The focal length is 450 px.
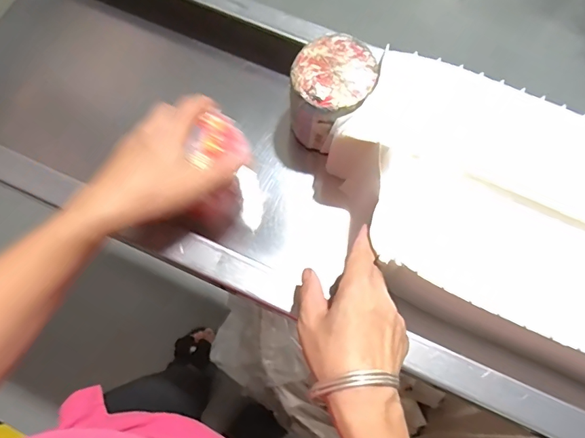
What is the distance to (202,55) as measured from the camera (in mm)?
728

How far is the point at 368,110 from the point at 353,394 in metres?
0.25

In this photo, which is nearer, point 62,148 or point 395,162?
point 395,162

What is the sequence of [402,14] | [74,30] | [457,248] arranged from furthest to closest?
[402,14], [74,30], [457,248]

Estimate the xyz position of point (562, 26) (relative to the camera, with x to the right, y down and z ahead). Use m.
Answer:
(1.033, -0.737, 1.712)

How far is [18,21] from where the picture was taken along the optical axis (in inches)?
21.75

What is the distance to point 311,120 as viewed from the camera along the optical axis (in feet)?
1.48

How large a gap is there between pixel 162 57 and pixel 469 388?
62.8 cm

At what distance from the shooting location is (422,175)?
40.7cm

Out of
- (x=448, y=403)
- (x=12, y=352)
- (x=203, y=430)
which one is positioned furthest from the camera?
(x=448, y=403)

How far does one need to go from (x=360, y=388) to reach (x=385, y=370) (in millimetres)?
24

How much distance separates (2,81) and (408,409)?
1.01 meters

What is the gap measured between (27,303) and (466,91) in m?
0.41

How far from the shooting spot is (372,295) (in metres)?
0.33

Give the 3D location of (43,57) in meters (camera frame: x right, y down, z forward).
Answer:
(-0.334, -0.217, 0.601)

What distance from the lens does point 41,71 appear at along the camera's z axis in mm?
608

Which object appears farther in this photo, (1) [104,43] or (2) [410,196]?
(1) [104,43]

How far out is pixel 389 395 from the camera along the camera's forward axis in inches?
11.91

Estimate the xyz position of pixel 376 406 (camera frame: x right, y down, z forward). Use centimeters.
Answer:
(5.5, 12.3, 29.3)

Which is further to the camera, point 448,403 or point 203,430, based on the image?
point 448,403

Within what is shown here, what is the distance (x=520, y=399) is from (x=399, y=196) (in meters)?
0.21

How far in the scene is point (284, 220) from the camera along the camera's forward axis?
0.48 metres

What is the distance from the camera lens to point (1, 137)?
1.972ft
